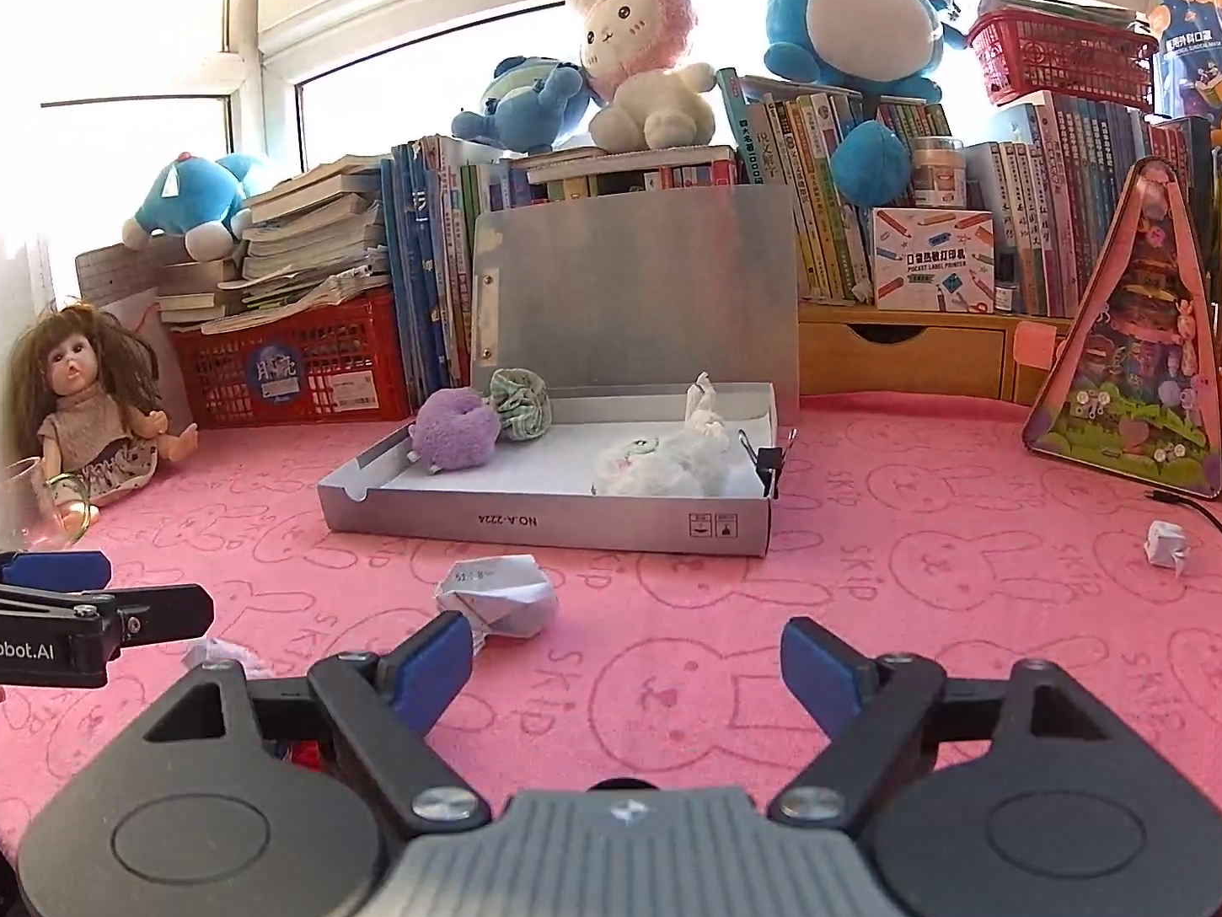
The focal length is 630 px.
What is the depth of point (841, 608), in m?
0.29
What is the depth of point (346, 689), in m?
0.08
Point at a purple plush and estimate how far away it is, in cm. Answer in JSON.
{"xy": [454, 434], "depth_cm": 48.1}
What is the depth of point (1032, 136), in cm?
44.5
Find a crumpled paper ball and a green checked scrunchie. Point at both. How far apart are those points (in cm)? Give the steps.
Crumpled paper ball: at (498, 590), depth ≈ 28.1 cm
Green checked scrunchie: at (519, 400), depth ≈ 53.5 cm
Offset across the image ≈ 12.1 cm
Depth offset = 53.5 - 28.1 = 25.4 cm
Total distance = √(offset across the image² + depth offset²) = √(12.1² + 25.4²) = 28.1 cm
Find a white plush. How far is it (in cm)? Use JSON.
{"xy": [655, 463], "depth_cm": 37.8}
